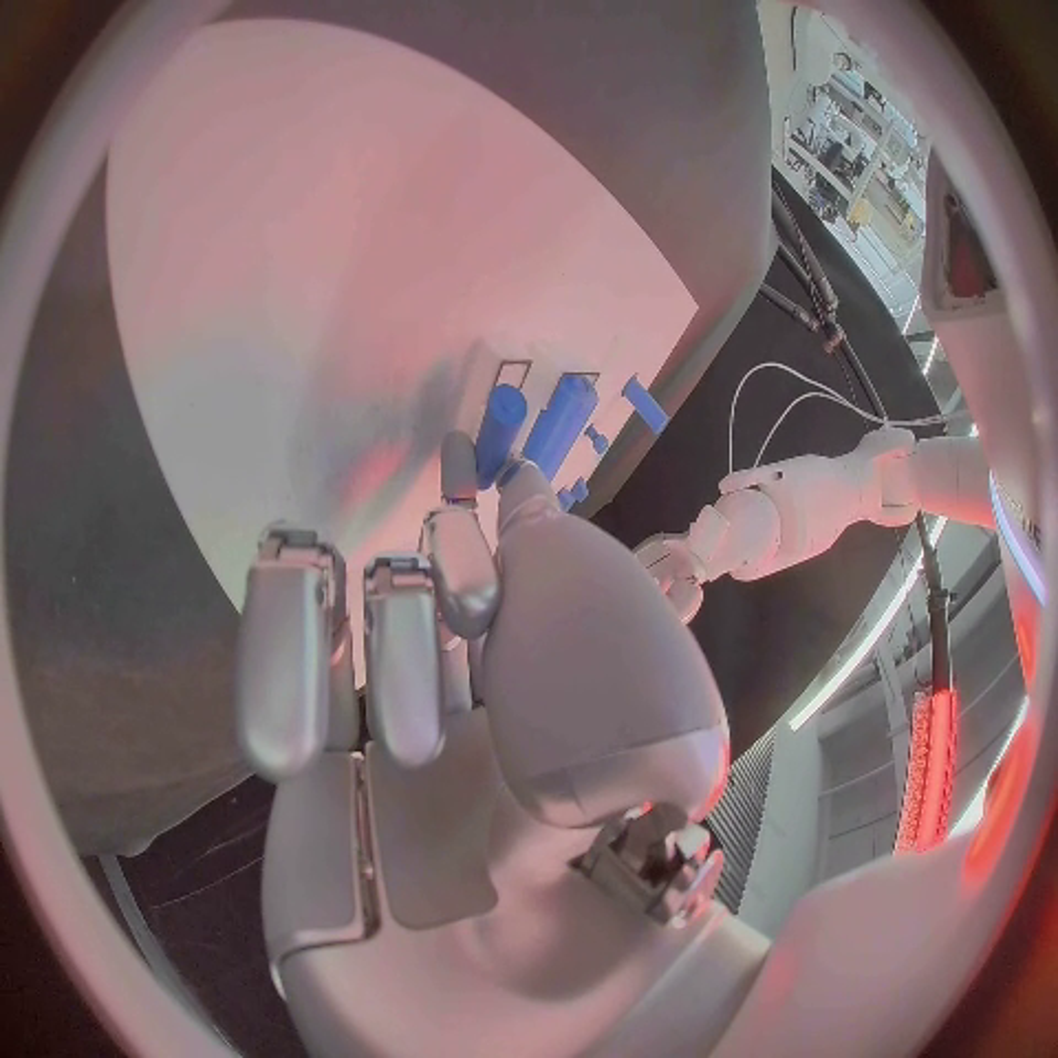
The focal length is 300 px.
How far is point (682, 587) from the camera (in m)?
0.338
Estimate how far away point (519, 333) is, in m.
0.118
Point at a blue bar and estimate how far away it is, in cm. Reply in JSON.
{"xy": [651, 413], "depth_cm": 22.1}
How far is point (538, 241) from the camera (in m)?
0.090
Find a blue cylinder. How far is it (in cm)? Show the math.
Position in the image: (574, 397)
Edges: (540, 412), (578, 435)
Apparent span = √((578 − 540)² + (435 − 412)²) = 44 px
True span ≈ 2.1 cm
Distance from the camera = focal length × true span ÷ apparent span = 300 × 2.1 ÷ 44 = 14.3 cm
